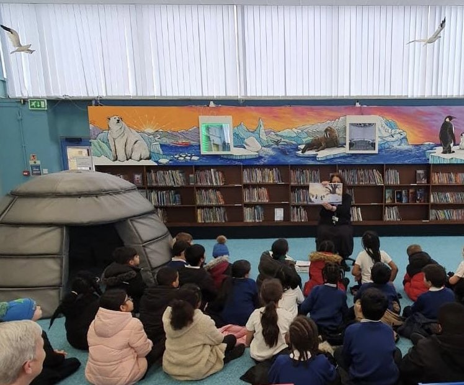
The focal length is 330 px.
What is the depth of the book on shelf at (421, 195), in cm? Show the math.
Edge pixels: (421, 188), (421, 203)
Actual size ≈ 29.1 cm
Size in pixels = 203 − 188 = 15 px
Depth = focal length × actual size ÷ size in pixels = 330 × 29.1 ÷ 15 = 640.2 cm
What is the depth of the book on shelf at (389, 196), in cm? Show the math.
Edge pixels: (389, 188), (389, 203)
Actual size ≈ 29.7 cm
Size in pixels = 203 − 188 = 15 px
Depth = focal length × actual size ÷ size in pixels = 330 × 29.7 ÷ 15 = 653.4 cm
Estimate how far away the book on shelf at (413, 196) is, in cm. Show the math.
Edge pixels: (412, 188), (412, 203)
Actual size ≈ 29.1 cm
Size in pixels = 203 − 188 = 15 px
Depth = focal length × actual size ÷ size in pixels = 330 × 29.1 ÷ 15 = 640.2 cm
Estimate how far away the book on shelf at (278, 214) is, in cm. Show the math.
Edge pixels: (279, 207), (279, 221)
Actual size ≈ 27.4 cm
Size in pixels = 221 − 207 = 14 px
Depth = focal length × actual size ÷ size in pixels = 330 × 27.4 ÷ 14 = 645.9 cm
